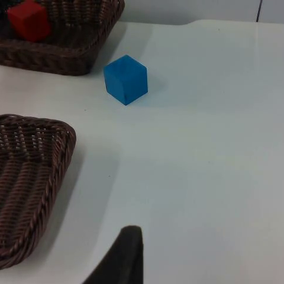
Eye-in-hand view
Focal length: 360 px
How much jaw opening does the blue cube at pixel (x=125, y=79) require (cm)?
7.6
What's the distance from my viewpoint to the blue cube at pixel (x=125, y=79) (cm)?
53.8
